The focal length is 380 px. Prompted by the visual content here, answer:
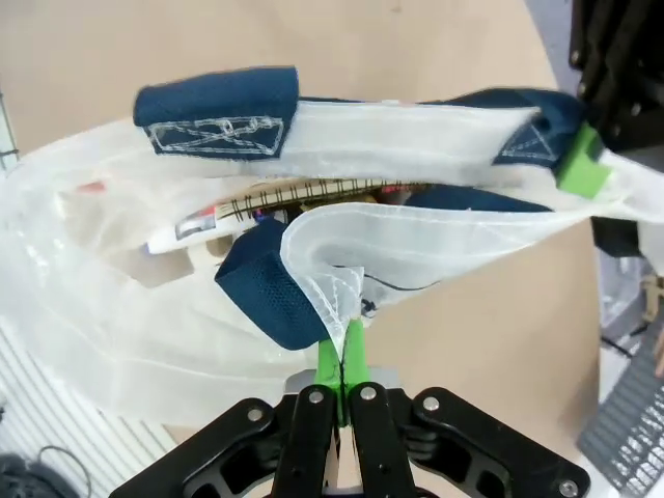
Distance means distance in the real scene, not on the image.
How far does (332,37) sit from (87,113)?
0.248 metres

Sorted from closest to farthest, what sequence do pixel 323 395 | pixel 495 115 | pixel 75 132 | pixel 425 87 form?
pixel 323 395, pixel 495 115, pixel 75 132, pixel 425 87

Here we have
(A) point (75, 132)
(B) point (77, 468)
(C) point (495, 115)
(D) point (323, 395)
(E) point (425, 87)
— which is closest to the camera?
(D) point (323, 395)

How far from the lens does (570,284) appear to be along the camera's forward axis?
17.70 inches

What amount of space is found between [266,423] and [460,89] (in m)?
0.390

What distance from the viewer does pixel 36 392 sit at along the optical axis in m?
0.426

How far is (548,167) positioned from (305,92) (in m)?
0.249

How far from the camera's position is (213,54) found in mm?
304

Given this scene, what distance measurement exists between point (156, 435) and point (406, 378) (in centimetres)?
37.7

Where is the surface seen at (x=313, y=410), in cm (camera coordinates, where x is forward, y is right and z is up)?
(9.4, -0.5, -4.1)

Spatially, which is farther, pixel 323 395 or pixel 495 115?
pixel 495 115

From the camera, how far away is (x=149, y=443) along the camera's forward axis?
1.570ft

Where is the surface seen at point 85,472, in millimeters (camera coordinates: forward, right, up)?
(463, -420, -368)

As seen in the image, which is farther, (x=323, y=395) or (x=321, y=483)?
(x=323, y=395)

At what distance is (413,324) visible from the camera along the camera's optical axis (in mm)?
399

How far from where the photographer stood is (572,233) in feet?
1.422

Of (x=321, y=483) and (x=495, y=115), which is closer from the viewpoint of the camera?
(x=321, y=483)

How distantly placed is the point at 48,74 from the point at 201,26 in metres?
0.166

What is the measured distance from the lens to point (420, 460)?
96mm

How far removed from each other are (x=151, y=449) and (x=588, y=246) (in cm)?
71.5

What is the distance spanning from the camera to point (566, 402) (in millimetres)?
501

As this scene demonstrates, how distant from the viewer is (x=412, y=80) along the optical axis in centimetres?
35.3

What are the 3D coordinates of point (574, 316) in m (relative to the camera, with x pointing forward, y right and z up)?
(0.464, 0.351, -0.088)
